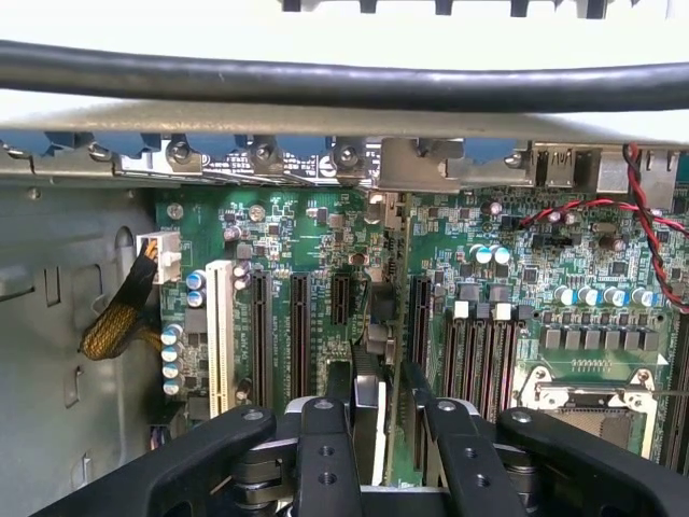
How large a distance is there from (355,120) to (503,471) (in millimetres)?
67

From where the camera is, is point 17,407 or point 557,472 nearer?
point 557,472

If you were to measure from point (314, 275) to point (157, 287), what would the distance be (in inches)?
3.28

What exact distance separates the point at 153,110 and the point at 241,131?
1.3 cm

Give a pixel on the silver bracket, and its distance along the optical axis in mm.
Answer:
(415, 166), 104 mm

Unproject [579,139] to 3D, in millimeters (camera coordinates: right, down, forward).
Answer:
(35, -18, 62)

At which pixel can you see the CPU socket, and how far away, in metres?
(587, 393), 0.224 metres

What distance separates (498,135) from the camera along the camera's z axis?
6.2 centimetres

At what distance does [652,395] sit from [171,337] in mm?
259

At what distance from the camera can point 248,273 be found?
217 mm

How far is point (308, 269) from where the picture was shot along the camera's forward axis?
0.718ft

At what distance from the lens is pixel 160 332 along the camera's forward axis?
22.6cm

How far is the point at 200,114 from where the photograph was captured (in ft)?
0.200

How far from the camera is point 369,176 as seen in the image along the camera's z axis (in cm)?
10.4

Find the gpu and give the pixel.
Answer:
(368, 372)

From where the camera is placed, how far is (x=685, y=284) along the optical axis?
8.57 inches

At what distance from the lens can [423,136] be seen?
0.203 ft

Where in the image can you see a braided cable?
(120,317)

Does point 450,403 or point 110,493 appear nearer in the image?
point 110,493

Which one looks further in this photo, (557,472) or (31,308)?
(31,308)

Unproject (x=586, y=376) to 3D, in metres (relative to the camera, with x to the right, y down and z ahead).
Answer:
(0.130, 0.061, 0.225)
